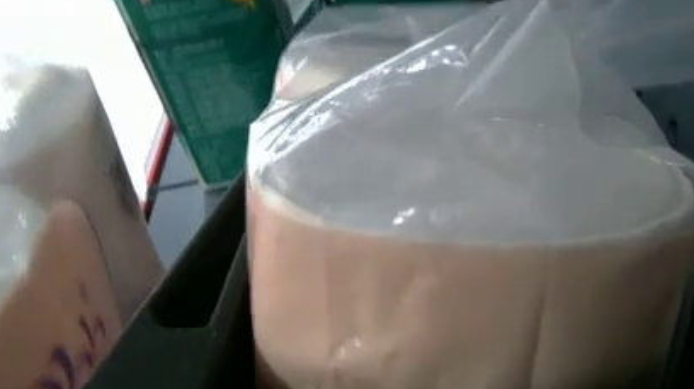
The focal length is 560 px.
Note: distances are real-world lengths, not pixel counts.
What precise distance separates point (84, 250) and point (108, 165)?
0.153 feet

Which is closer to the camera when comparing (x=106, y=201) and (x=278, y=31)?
(x=106, y=201)

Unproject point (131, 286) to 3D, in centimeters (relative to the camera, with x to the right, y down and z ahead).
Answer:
(-7.0, 3.0, 19.0)

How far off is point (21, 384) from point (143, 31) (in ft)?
1.075

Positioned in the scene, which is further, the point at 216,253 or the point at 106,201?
the point at 106,201

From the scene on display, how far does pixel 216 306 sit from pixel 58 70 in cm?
14.9

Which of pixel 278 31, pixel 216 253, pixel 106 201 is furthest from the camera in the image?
pixel 278 31

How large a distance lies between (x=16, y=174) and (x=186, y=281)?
3.38 inches

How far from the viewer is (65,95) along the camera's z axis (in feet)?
0.616

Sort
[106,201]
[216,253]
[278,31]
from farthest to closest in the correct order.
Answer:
1. [278,31]
2. [106,201]
3. [216,253]

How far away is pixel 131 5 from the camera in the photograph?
1.270 ft

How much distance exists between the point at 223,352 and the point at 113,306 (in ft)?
0.323

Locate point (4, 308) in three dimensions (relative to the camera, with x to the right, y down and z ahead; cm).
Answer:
(-6.8, 2.3, 11.7)

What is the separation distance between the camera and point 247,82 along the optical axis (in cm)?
43.4

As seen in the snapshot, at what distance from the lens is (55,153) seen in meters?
0.165

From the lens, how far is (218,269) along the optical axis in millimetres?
103

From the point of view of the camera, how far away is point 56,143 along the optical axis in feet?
0.551

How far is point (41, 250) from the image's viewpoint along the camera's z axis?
131mm

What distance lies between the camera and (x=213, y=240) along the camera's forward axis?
4.13 inches

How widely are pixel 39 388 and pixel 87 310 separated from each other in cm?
2.5

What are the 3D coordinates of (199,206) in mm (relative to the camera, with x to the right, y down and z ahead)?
(-116, 9, 456)

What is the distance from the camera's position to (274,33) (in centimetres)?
41.5
